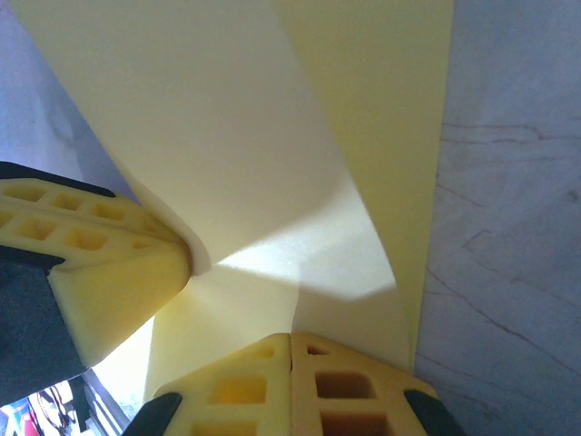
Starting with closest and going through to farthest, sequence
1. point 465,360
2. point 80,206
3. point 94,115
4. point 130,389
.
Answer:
point 465,360, point 80,206, point 94,115, point 130,389

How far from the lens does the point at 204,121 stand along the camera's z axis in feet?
0.30

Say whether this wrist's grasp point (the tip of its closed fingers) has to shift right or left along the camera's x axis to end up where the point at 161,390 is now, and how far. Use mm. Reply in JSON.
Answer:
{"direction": "left", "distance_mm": 25}

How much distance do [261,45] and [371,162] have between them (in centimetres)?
3.4

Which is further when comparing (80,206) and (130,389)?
(130,389)

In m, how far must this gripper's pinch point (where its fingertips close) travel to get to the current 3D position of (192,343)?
0.06

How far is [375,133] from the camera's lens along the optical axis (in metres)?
0.06

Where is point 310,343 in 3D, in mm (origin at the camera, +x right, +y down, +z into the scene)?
(6, 29, 83)

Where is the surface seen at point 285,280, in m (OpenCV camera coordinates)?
(0.000, 0.015, 0.087)

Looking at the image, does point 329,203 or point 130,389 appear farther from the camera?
point 130,389

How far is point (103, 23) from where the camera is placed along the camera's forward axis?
11.4 cm

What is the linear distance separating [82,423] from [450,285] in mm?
378

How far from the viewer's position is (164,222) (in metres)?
0.12

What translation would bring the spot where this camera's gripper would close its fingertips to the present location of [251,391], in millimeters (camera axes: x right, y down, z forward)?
(-9, 0, -20)

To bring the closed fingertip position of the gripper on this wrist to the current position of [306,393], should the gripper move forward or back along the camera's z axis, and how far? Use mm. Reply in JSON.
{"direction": "back", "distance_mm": 30}

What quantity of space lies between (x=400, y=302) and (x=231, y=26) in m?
0.07

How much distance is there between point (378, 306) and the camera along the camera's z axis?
0.07 meters

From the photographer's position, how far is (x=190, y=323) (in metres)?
0.13

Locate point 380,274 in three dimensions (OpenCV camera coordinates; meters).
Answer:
(0.018, 0.011, 0.069)

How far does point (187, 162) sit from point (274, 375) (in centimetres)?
6.4

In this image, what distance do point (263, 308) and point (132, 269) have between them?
3.8 centimetres

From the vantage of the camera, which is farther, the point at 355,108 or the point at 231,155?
the point at 231,155

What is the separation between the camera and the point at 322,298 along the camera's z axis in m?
0.08

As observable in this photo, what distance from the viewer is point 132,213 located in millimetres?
120

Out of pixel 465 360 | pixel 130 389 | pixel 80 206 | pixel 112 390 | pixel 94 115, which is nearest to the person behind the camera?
pixel 465 360

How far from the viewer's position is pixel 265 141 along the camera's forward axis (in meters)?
0.08

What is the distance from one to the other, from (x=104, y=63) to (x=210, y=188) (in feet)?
0.21
